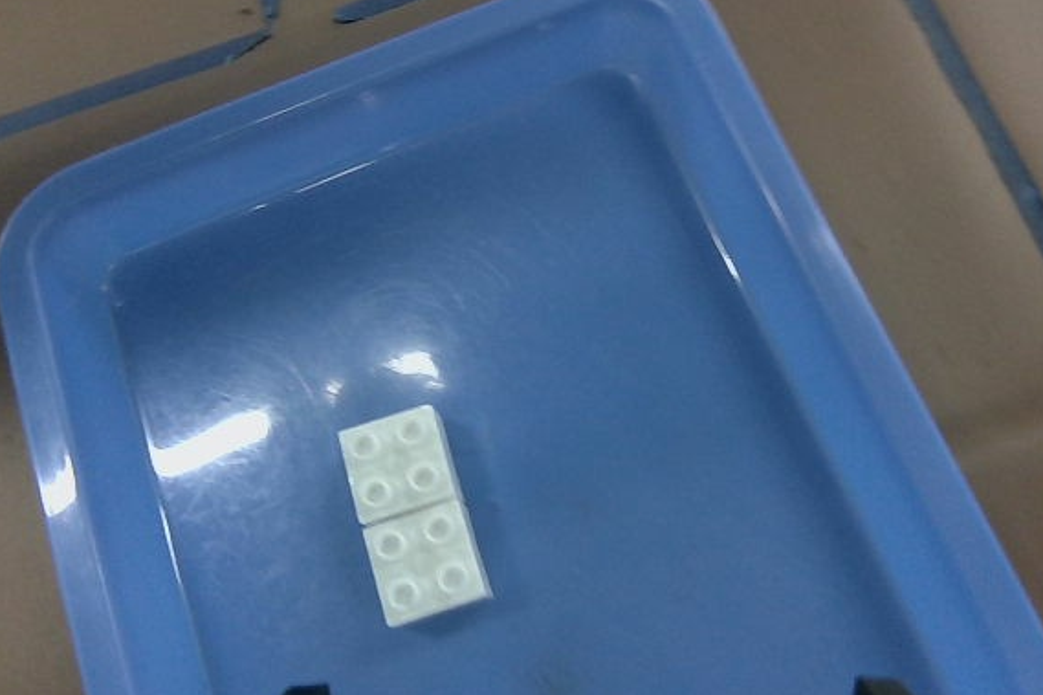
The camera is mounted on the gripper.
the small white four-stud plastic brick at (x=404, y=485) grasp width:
31mm
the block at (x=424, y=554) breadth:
33mm
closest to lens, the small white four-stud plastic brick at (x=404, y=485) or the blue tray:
The small white four-stud plastic brick
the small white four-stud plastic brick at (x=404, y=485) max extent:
63mm
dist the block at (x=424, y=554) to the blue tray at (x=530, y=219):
128mm
